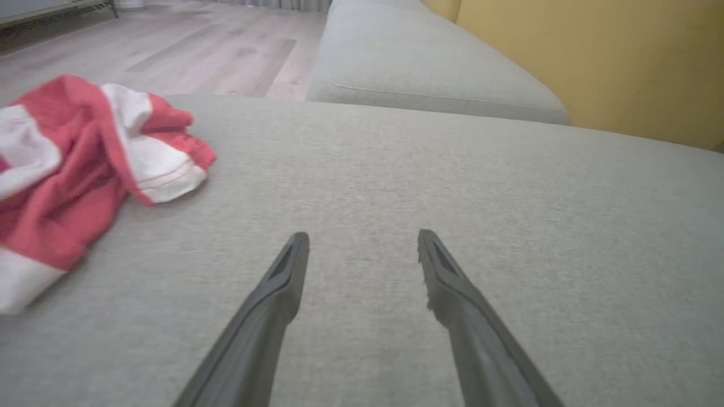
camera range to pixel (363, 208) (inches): 7.9
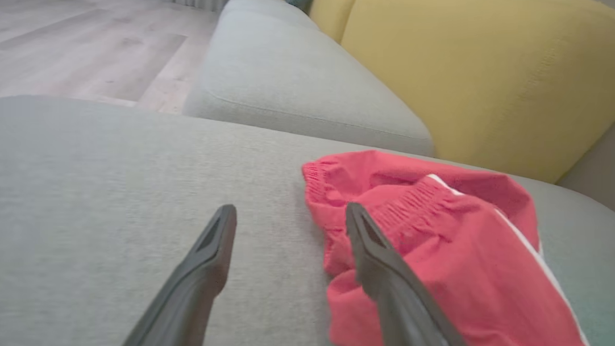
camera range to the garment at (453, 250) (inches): 5.5
